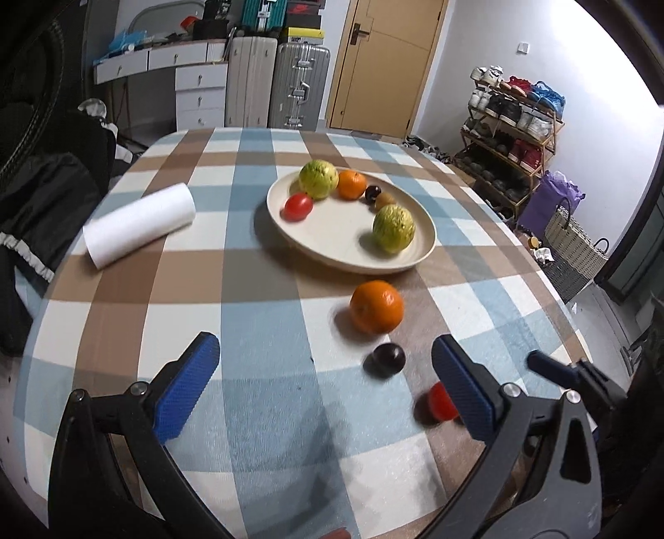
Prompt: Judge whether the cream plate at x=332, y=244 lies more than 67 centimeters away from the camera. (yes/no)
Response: No

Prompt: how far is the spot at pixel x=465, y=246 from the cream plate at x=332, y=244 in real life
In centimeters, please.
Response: 22.9 centimeters

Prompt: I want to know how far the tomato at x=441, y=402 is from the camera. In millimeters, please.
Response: 163 millimeters

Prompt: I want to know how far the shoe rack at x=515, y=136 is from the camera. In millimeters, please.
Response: 1309 millimeters

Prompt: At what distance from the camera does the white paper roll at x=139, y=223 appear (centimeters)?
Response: 22.2 centimeters

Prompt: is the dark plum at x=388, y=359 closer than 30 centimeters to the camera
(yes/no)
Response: Yes

